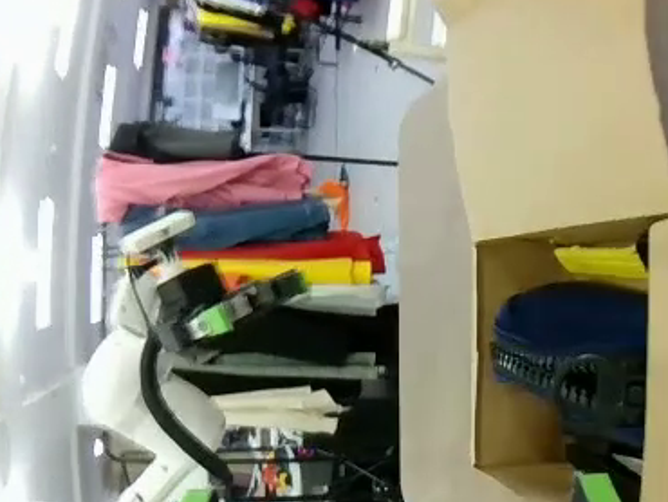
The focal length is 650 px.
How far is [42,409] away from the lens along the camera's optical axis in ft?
16.010

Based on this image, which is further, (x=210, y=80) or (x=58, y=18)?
(x=210, y=80)

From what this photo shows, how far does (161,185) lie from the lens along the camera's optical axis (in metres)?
2.007

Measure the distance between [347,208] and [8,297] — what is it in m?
2.504

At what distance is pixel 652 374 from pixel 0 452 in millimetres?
4359

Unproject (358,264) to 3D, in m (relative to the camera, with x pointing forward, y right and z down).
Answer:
(1.925, 0.071, 0.040)

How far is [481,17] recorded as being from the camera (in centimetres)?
46.0

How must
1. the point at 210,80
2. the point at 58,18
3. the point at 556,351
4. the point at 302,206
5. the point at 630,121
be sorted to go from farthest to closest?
the point at 210,80, the point at 58,18, the point at 302,206, the point at 556,351, the point at 630,121

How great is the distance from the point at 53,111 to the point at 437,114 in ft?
16.388

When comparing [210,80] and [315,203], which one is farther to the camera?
[210,80]

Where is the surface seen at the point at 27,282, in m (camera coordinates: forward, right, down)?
(4.575, -2.318, 0.199)

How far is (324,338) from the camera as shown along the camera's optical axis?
1995 millimetres

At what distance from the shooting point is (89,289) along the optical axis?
644.3 cm

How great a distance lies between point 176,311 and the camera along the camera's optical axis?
637 millimetres

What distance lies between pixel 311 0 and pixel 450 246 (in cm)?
423.0

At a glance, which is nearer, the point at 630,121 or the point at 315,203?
the point at 630,121

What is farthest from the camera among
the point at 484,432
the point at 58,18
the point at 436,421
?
the point at 58,18

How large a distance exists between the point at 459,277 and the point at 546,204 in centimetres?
36.3

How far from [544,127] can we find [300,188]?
171.8 cm

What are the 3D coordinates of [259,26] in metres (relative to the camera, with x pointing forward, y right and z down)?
(4.956, -0.608, -1.781)

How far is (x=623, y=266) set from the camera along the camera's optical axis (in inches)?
16.73

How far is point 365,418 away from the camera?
8.437ft

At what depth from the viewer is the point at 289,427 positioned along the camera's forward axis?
1.980 m
